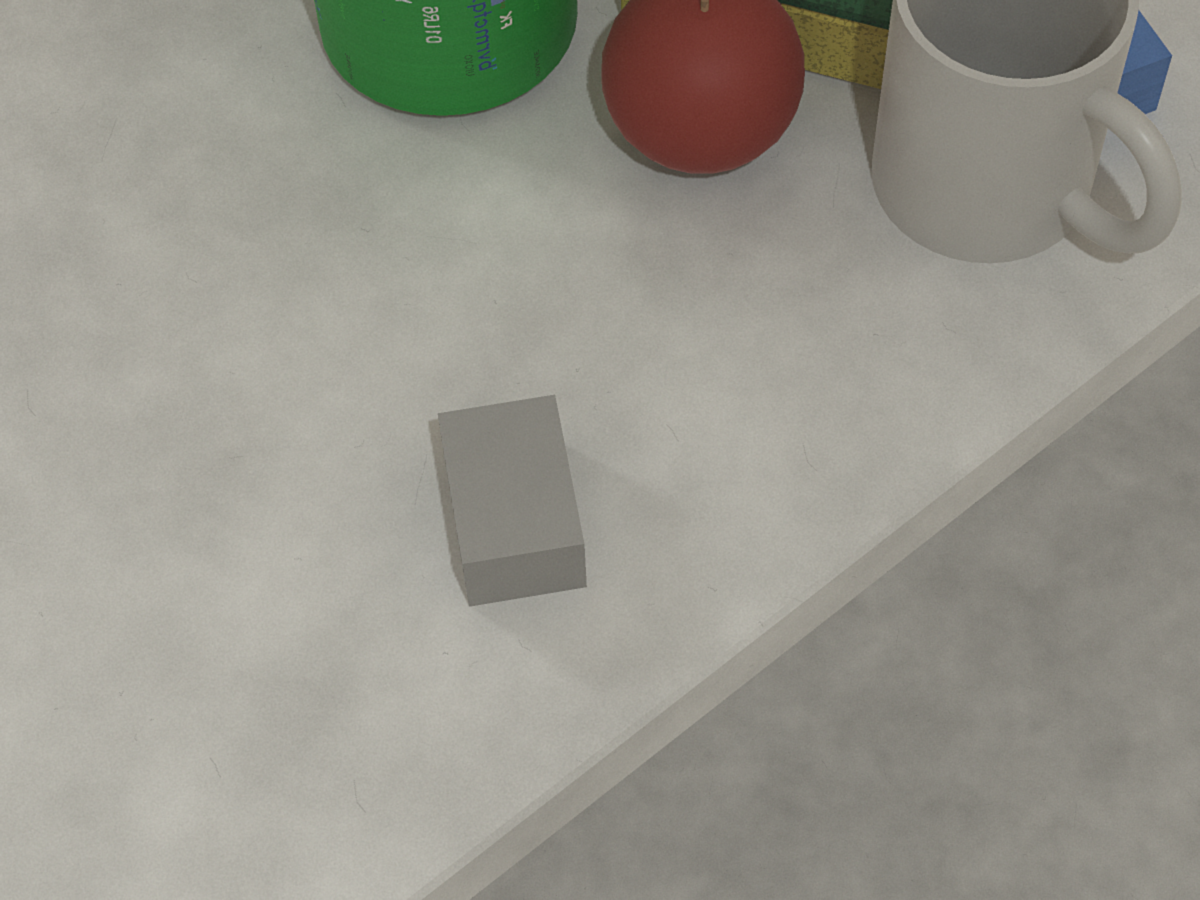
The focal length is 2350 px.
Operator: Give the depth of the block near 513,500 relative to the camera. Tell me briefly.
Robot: 67.0 cm, roughly.
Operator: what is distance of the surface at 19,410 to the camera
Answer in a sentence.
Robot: It's 72.0 cm away.
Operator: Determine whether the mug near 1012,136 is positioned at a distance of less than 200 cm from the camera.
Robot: Yes
